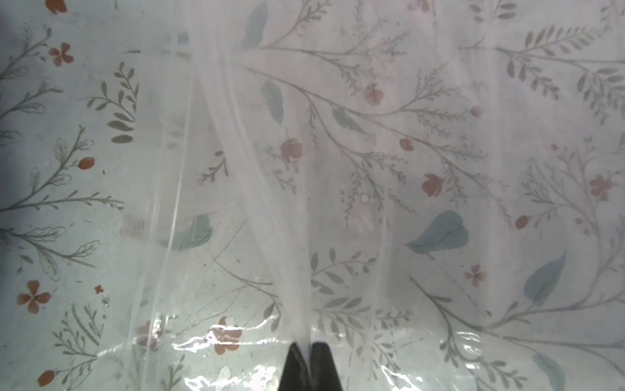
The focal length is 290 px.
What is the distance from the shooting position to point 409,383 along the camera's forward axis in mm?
149

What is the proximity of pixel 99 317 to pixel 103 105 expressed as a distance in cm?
10.1

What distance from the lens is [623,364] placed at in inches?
6.20

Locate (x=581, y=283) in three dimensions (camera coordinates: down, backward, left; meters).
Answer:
(0.045, -0.160, -0.147)

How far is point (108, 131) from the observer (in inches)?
5.90

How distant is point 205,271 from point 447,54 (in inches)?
6.85

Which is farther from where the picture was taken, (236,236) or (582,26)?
(582,26)

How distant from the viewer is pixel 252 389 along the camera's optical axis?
0.143 m

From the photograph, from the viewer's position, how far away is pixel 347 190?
156mm

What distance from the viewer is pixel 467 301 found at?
0.155m

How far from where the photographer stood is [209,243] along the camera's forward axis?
0.148 metres

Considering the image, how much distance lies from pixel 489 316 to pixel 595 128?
0.392 feet

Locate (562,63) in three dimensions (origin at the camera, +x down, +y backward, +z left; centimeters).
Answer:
(-7.2, -17.2, -14.7)

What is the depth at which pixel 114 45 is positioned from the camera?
0.154 metres

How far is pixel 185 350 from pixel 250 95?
12.6 centimetres

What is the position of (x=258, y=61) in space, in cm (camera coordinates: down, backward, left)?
(-6.8, -15.9, 3.0)

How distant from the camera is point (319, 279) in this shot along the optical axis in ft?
0.494

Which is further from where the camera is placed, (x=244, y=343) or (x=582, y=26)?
(x=582, y=26)

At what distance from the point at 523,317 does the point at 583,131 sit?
4.15 inches

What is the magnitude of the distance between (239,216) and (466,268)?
12.4 cm

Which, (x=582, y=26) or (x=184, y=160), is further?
(x=582, y=26)
